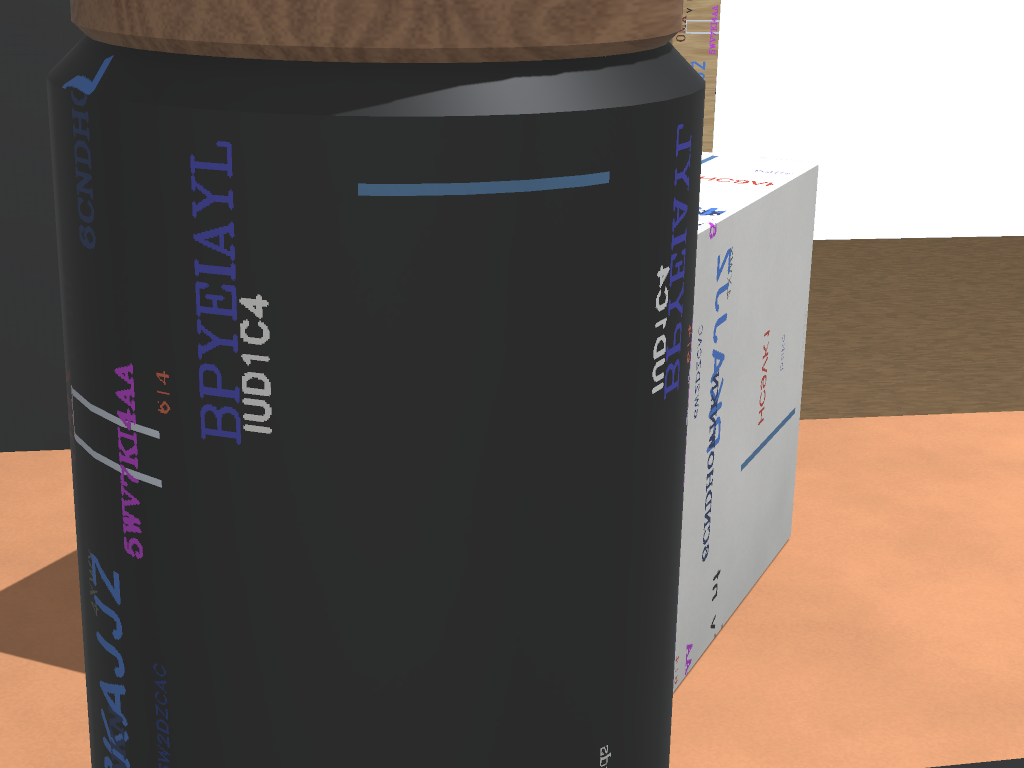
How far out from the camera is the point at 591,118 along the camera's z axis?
0.184 metres

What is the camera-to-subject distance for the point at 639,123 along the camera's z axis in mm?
189

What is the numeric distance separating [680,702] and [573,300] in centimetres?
14.0

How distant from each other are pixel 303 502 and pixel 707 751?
12.9 centimetres

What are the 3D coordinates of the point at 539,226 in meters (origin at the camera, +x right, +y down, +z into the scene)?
(0.003, -0.018, 0.183)

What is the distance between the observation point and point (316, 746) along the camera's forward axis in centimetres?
19.7

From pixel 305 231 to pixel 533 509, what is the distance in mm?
44

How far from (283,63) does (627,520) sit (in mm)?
72

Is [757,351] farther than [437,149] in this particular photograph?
Yes

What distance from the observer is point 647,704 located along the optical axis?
0.220 metres

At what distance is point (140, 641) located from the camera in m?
0.205

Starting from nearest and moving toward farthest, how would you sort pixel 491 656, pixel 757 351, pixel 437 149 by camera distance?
pixel 437 149 < pixel 491 656 < pixel 757 351

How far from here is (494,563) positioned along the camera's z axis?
19.3 centimetres

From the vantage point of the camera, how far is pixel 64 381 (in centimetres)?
187.6

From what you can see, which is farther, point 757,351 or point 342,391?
point 757,351

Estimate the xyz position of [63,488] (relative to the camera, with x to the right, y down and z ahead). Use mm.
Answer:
(-114, 27, 409)

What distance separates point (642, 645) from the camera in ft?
0.704

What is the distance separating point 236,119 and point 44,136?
170.6 centimetres

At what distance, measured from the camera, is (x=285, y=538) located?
19.0cm

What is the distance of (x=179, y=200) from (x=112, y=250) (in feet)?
0.045

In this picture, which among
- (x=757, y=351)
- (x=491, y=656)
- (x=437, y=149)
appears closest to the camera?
(x=437, y=149)

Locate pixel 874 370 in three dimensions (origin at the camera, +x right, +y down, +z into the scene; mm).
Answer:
(812, -30, 3593)

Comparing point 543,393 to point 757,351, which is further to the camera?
point 757,351
